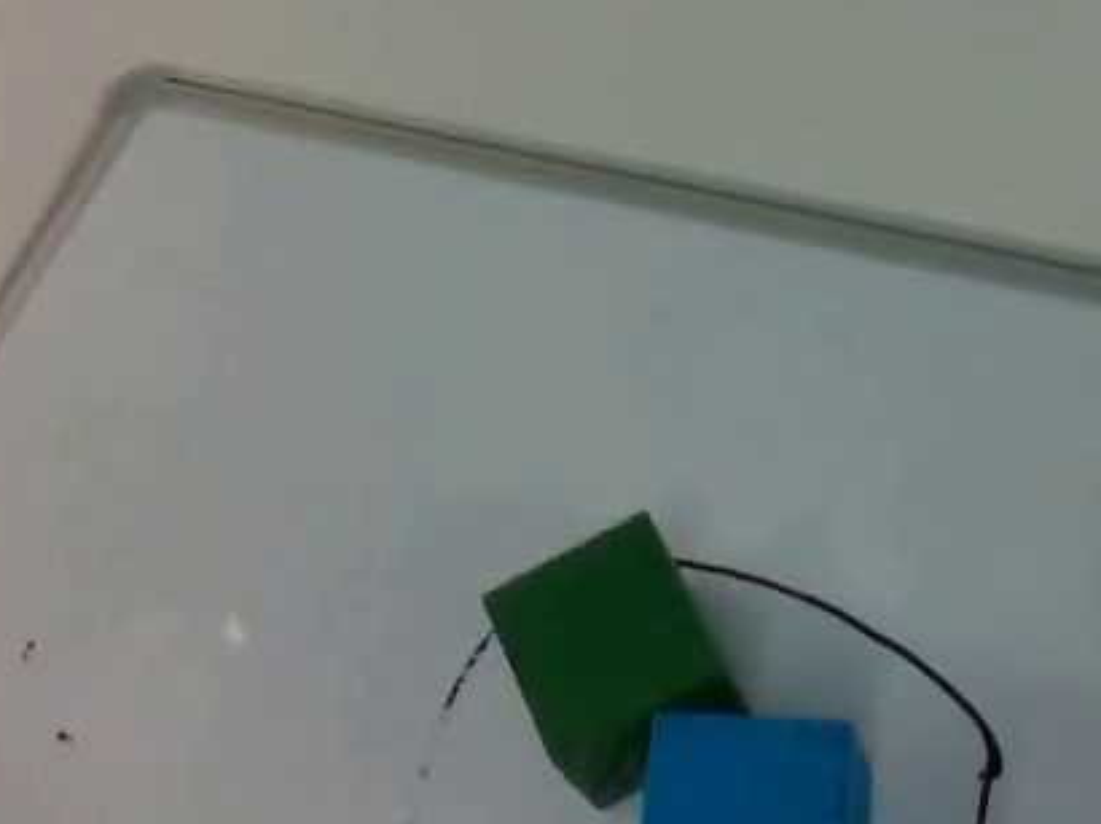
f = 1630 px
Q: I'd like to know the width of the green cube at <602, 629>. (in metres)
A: Best guess: 0.048 metres.
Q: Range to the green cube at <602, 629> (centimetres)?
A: 41.7 centimetres, roughly.
